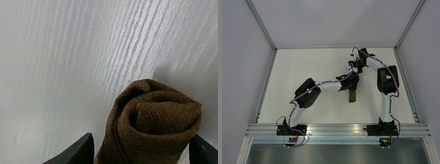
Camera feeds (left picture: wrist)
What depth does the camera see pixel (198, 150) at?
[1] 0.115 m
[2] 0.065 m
1
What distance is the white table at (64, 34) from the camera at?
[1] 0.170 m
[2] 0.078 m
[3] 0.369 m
1
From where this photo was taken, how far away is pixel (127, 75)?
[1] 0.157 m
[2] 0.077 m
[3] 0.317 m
1
